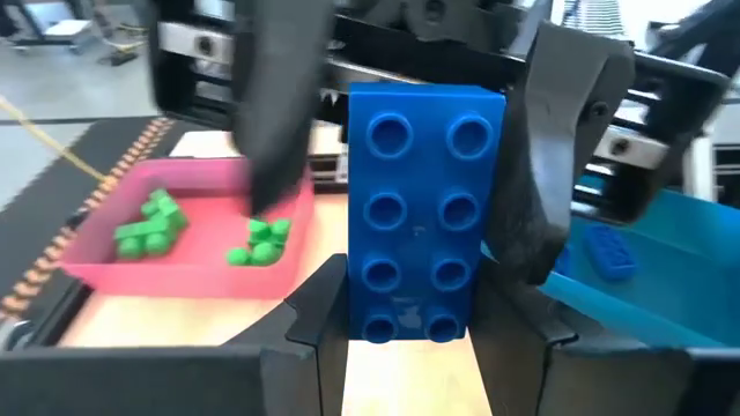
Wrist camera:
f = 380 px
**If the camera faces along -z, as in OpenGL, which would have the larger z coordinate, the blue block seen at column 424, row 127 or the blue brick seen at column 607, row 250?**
The blue block

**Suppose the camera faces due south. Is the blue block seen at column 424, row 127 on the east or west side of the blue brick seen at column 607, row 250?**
East

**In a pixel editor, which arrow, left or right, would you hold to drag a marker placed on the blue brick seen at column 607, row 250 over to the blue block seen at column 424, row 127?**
Left

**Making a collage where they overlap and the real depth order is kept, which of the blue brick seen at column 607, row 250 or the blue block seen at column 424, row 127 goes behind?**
The blue brick

